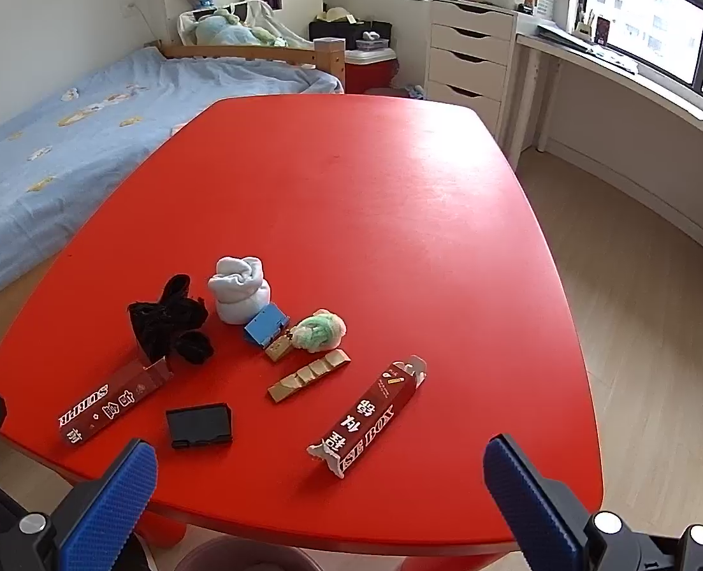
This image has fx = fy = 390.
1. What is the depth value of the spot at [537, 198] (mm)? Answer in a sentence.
Relative to the camera, the spot at [537, 198] sits at a depth of 1396 millimeters.
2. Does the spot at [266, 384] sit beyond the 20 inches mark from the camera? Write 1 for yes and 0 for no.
0
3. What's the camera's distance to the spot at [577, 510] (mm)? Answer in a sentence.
The distance between the lens and the spot at [577, 510] is 69 millimeters.
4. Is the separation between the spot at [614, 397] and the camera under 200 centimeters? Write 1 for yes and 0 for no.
1
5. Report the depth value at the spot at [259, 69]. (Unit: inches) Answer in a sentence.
The camera sees the spot at [259, 69] at a depth of 40.4 inches.
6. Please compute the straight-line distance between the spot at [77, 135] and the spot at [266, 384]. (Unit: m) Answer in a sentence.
The vector from the spot at [77, 135] to the spot at [266, 384] has a length of 1.060 meters.
